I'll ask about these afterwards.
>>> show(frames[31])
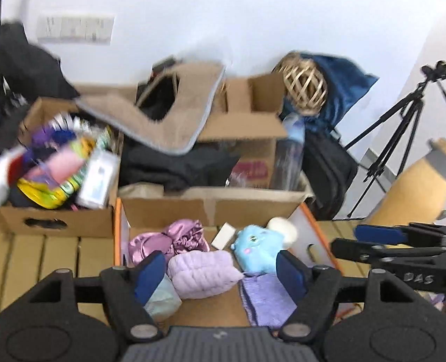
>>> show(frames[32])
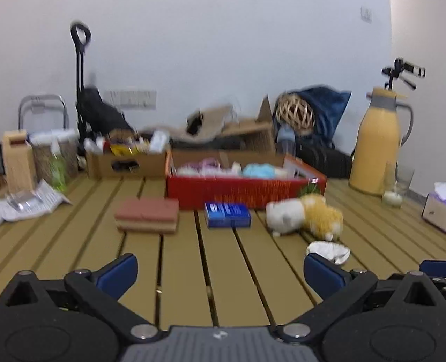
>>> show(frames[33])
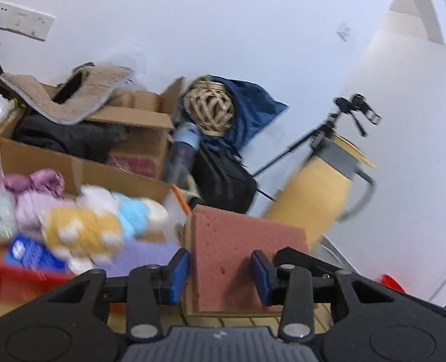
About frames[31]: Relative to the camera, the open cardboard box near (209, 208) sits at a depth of 0.41 m.
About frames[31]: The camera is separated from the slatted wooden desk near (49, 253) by 0.31 m.
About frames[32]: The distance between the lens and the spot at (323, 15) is 1.14 m.
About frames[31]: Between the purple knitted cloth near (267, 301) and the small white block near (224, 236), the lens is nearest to the purple knitted cloth.
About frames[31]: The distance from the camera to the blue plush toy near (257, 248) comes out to 0.39 m.
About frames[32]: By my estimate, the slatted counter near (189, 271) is 0.32 m from the camera.
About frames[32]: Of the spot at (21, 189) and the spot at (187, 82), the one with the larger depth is the spot at (187, 82).
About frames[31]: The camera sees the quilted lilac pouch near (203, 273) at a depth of 0.33 m.
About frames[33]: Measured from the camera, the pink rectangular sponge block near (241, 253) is 0.15 m away.
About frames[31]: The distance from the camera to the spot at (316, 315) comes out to 0.07 m.
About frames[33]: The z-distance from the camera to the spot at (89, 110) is 0.47 m.
